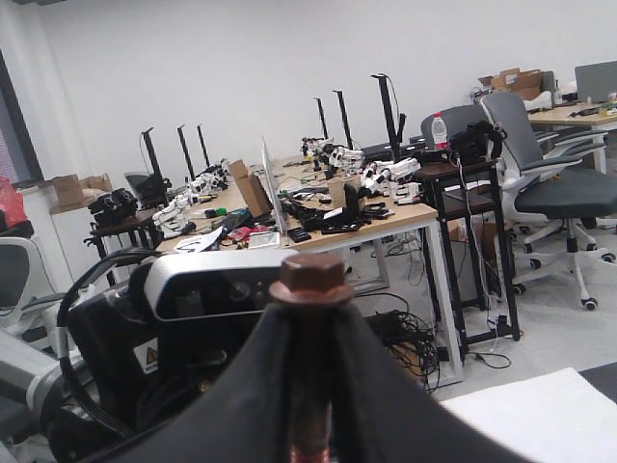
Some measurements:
(1) Tell me the distance from the viewpoint to the point at [411, 317].
A. 4.33 metres
B. 2.21 metres
C. 1.13 metres
Solution: B. 2.21 metres
(2) Report the depth value at the point at [574, 271].
A. 1.46 metres
B. 2.49 metres
C. 4.25 metres
D. 0.85 metres
Solution: B. 2.49 metres
(3) camera to the point at [300, 159] distance pls
A. 4.49 metres
B. 2.81 metres
Solution: A. 4.49 metres
(4) Say the depth of the point at [569, 221].
A. 2.56 metres
B. 4.81 metres
Solution: A. 2.56 metres
(5) Estimate how far from the lens the point at [344, 153] is.
A. 3.14 metres
B. 5.82 metres
Solution: A. 3.14 metres
(6) Give the depth of the point at [120, 195] relative to the camera.
A. 2.69 metres
B. 1.79 metres
C. 0.80 metres
D. 1.20 metres
Solution: A. 2.69 metres
(7) Distance between the point at [411, 317] and the point at [213, 153] please
A. 5.79 metres
B. 2.98 metres
Solution: B. 2.98 metres
(8) From this vantage point, how far off is the point at [213, 153]?
A. 3.26 metres
B. 2.31 metres
C. 6.51 metres
D. 4.61 metres
Solution: D. 4.61 metres
